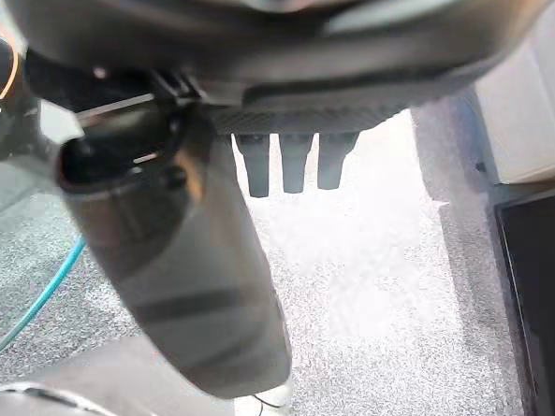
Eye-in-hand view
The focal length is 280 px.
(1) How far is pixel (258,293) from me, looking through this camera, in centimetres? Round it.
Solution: 7 centimetres
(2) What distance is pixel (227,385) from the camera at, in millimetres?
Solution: 85 millimetres
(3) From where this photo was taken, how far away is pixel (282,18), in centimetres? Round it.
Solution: 4 centimetres
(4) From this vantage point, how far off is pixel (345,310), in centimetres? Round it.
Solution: 53 centimetres
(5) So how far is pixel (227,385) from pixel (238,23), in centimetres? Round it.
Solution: 9 centimetres
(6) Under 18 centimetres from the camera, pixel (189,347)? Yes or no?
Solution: yes
